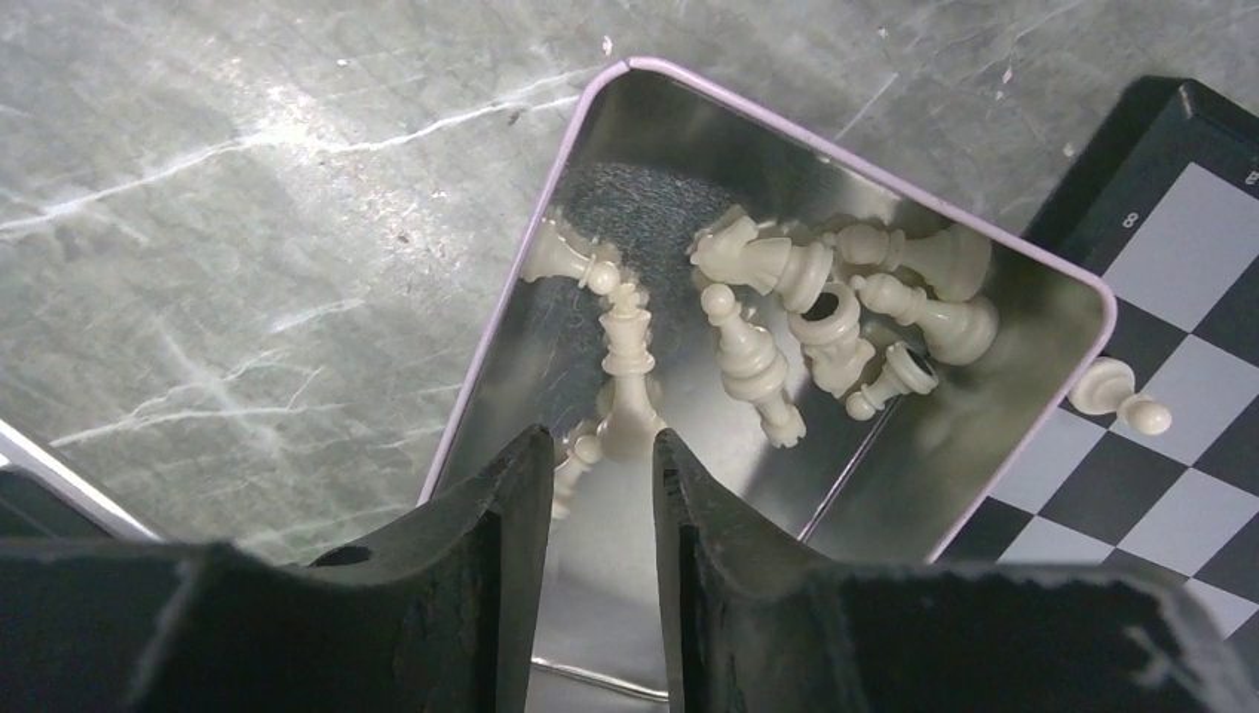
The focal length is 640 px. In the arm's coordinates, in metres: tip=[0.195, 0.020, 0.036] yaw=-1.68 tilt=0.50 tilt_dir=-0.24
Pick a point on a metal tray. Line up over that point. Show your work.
Metal tray: at (674, 149)
Going straight down, the gripper lands at: (598, 386)
Gap right in the picture ≈ 0.018 m
Gap up in the picture ≈ 0.061 m
Picture right, in the arm's axes = (cos(yaw), sin(yaw)) = (cos(-1.68), sin(-1.68)) = (-0.109, -0.994)
Picture up, in the arm's axes = (-sin(yaw), cos(yaw)) = (0.994, -0.109)
Move = gap right · picture right + gap up · picture up = 0.018 · (-0.109, -0.994) + 0.061 · (0.994, -0.109) = (0.059, -0.025) m
New position = tip + move = (0.195, 0.020) + (0.059, -0.025) = (0.254, -0.005) m
Length of the move = √(0.059² + (-0.025)²) = 0.064 m
Lined up already (within 0.02 m)? 0.064 ≥ 0.02, so no
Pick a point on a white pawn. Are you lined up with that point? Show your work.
White pawn: at (749, 357)
Going straight down, the gripper lands at: (598, 386)
Gap right in the picture ≈ 0.038 m
Gap up in the picture ≈ 0.012 m
Picture right, in the arm's axes = (cos(yaw), sin(yaw)) = (cos(-1.68), sin(-1.68)) = (-0.109, -0.994)
Picture up, in the arm's axes = (-sin(yaw), cos(yaw)) = (0.994, -0.109)
Move = gap right · picture right + gap up · picture up = 0.038 · (-0.109, -0.994) + 0.012 · (0.994, -0.109) = (0.008, -0.039) m
New position = tip + move = (0.195, 0.020) + (0.008, -0.039) = (0.203, -0.019) m
Length of the move = √(0.008² + (-0.039)²) = 0.040 m
Lined up (within 0.02 m)? 0.040 ≥ 0.02, so no
